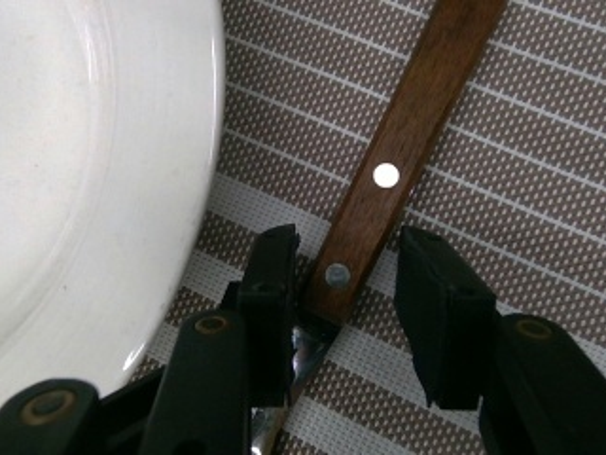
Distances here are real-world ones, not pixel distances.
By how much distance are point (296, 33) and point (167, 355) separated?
9.7 cm

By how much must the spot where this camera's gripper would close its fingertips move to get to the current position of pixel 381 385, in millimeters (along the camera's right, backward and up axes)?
(12, 0, -37)

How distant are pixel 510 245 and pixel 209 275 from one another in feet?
0.277

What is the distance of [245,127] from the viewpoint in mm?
122

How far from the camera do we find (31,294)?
11.3cm

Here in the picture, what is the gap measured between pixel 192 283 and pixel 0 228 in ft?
0.197

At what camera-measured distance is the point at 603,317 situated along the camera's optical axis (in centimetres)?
10.6

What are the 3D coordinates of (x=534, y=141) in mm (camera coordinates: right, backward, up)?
(63, -111, 23)

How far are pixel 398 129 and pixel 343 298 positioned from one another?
0.047m

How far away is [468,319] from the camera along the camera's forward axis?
0.217 ft

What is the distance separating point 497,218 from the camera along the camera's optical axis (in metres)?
0.111

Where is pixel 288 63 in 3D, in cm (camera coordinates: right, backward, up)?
(-0.4, -12.1, 4.8)

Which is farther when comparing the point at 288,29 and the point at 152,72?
the point at 288,29

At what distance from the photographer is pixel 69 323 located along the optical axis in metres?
0.095

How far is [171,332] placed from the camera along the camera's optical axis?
11.4 cm

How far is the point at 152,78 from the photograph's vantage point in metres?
0.095

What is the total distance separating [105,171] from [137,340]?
4.2 centimetres

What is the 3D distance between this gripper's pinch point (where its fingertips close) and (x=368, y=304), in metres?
0.017

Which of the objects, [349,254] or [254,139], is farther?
[254,139]

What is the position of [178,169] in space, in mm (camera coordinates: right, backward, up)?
(-27, -89, 12)

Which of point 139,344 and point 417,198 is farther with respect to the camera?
point 417,198

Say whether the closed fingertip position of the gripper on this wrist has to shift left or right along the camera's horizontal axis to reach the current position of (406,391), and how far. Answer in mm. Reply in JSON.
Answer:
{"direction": "right", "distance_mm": 18}

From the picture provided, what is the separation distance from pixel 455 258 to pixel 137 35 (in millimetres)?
88

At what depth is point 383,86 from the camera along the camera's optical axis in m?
0.117

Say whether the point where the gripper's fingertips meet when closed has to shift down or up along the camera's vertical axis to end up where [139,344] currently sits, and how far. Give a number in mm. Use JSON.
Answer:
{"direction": "down", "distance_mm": 18}
